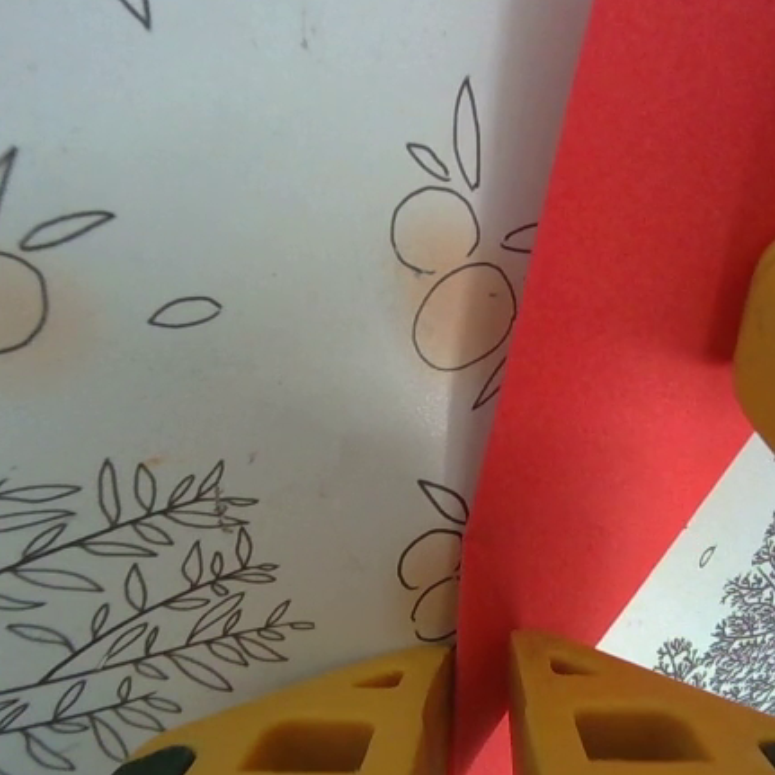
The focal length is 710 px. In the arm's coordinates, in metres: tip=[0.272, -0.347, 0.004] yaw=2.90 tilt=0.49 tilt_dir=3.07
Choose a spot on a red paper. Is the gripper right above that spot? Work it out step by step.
Red paper: pixel (739, 103)
Where the gripper would land: (472, 668)
Error right in the image ≈ 0.028 m
Error up in the image ≈ 0.069 m
Image right, in the arm's axes = (cos(yaw), sin(yaw)) = (cos(2.90), sin(2.90)) = (-0.971, 0.239)
Image up, in the arm's axes = (-sin(yaw), cos(yaw)) = (-0.239, -0.971)
Move = error right · image right + error up · image up = 0.028 · (-0.971, 0.239) + 0.069 · (-0.239, -0.971) = (-0.044, -0.060) m
Target = tip + move = (0.272, -0.347) + (-0.044, -0.060) = (0.228, -0.407) m
Distance to move = √((-0.044)² + (-0.060)²) = 0.074 m
Lined up (within 0.02 m)? 0.074 ≥ 0.02, so no
